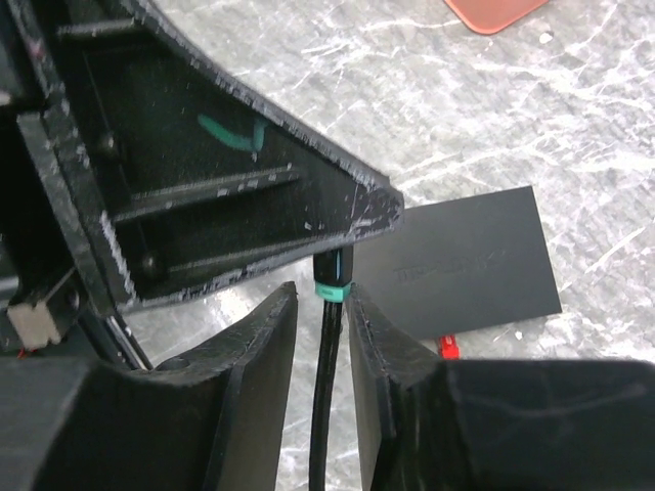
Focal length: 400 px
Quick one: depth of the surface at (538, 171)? 33.5 centimeters
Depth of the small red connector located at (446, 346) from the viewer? 30.4 centimeters
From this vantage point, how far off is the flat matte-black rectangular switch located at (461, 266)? 30.1 centimeters
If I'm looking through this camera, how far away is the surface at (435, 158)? 33.7 centimeters
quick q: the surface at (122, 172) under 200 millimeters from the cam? yes
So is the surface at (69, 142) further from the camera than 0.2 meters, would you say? no
